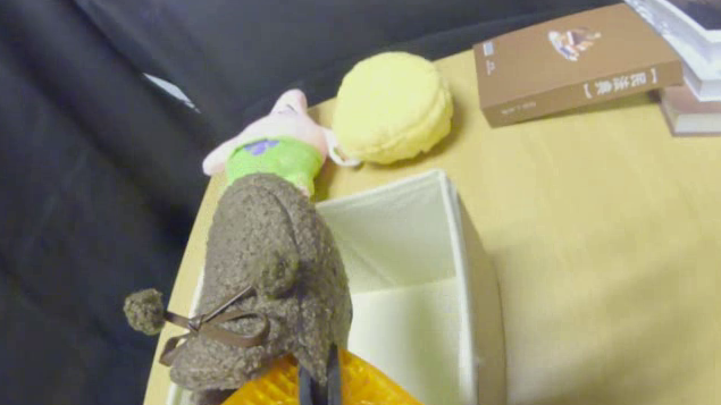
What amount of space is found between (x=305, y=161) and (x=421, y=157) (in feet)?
0.49

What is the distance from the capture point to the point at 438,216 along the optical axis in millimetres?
246

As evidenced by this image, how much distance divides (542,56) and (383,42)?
41.4 cm

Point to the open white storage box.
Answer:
(470, 285)

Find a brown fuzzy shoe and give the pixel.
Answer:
(268, 285)

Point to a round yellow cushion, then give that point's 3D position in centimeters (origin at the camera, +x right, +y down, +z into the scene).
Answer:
[392,108], at (3.8, -12.4, 41.5)

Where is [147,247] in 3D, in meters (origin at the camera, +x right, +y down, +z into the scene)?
(-0.425, 0.104, 0.654)

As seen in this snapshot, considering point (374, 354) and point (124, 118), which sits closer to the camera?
point (374, 354)

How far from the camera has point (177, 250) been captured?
0.72 meters

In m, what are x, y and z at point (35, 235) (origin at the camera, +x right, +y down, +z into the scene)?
(-0.535, 0.060, 0.443)

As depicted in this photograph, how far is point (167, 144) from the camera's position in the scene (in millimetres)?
773

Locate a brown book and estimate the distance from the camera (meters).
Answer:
(572, 61), 0.375 meters

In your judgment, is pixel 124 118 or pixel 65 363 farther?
pixel 124 118

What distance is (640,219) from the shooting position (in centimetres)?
29.0

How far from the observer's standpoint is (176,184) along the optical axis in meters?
0.78

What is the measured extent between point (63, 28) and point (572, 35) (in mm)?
954

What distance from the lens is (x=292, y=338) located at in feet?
0.40

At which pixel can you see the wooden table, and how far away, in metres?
(610,242), 0.297 metres

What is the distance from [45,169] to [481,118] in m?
0.72

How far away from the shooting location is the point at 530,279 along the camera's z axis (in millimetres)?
320

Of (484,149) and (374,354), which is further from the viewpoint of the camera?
(484,149)

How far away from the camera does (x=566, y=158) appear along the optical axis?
0.37 meters
